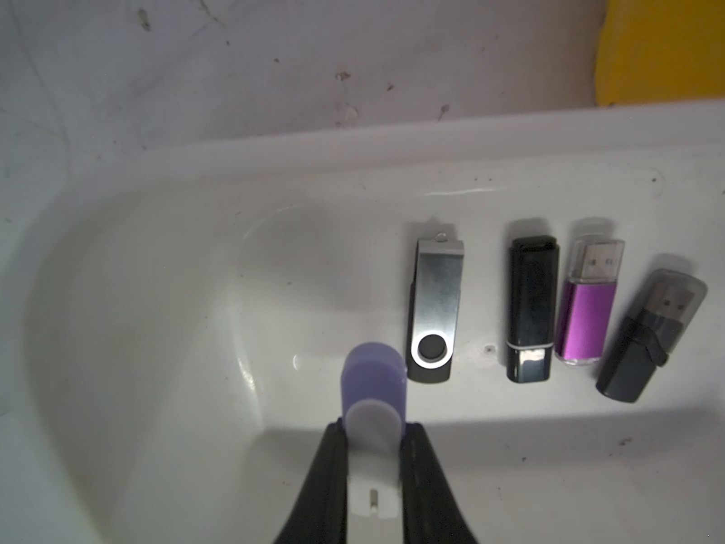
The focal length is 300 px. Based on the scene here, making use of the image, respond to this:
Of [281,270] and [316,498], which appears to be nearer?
[316,498]

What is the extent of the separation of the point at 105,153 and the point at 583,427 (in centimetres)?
22.7

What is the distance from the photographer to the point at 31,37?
0.10 metres

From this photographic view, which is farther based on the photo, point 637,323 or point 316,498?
point 637,323

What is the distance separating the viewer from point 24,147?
11.6 centimetres

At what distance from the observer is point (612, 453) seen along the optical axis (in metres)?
0.14

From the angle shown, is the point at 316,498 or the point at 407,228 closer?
the point at 316,498

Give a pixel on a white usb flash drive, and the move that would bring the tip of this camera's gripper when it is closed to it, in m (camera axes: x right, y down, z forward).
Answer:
[374,391], offset (-0.003, -0.017, -0.008)

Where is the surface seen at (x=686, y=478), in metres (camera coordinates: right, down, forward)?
(0.162, 0.096, 0.143)

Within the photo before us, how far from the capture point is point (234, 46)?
0.10 metres

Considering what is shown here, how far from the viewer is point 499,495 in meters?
0.16

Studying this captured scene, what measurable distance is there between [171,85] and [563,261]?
0.15 metres

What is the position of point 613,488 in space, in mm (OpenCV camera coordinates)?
(129, 103, 150)

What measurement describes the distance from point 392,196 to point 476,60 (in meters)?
0.05

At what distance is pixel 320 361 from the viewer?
13.6 centimetres

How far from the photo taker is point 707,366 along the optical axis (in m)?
0.12

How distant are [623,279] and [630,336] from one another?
0.02 meters

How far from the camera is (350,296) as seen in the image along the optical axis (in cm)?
12.5
